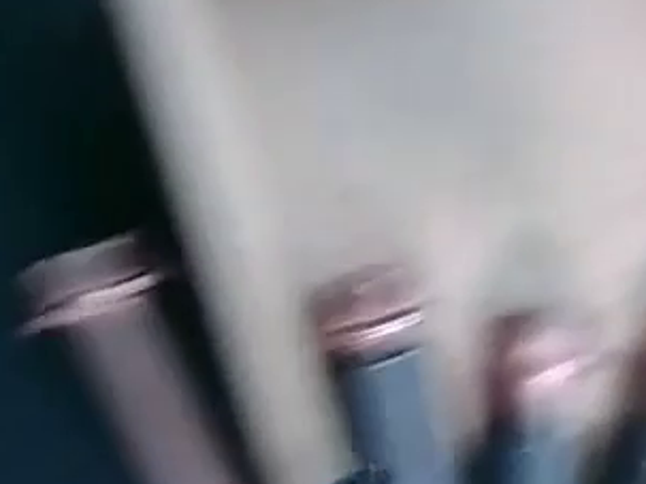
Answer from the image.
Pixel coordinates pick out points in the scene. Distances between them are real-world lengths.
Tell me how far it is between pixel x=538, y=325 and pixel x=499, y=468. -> approx. 2.9 centimetres
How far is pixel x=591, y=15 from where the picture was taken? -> approx. 18.8 centimetres
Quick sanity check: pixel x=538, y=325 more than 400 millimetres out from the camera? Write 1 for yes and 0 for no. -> 0
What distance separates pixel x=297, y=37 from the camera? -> approx. 18.2 centimetres
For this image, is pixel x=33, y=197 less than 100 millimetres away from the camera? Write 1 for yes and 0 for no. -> 0
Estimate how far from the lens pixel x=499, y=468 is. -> approx. 17.2 centimetres
